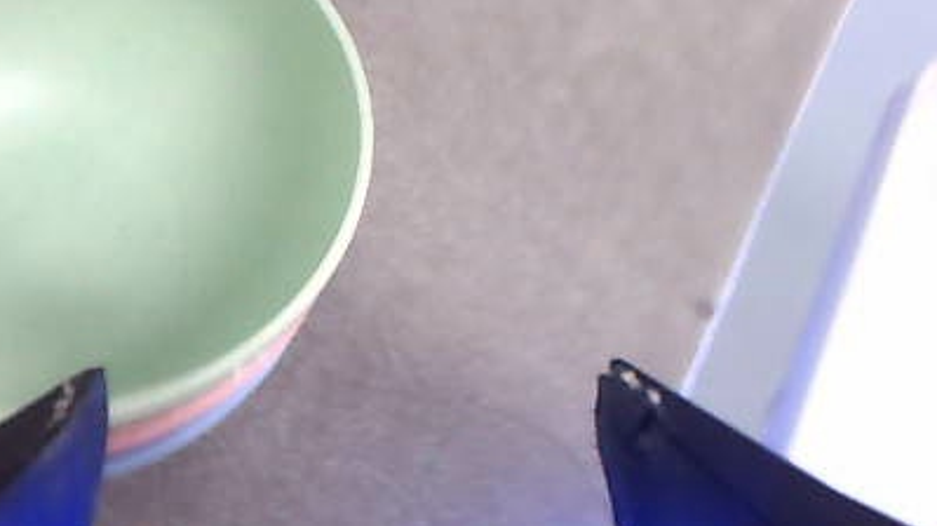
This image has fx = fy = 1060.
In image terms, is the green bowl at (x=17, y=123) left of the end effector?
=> yes
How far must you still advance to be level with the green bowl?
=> approximately 198 millimeters
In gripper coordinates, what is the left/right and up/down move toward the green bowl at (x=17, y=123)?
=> 104 millimeters left and 25 millimeters down
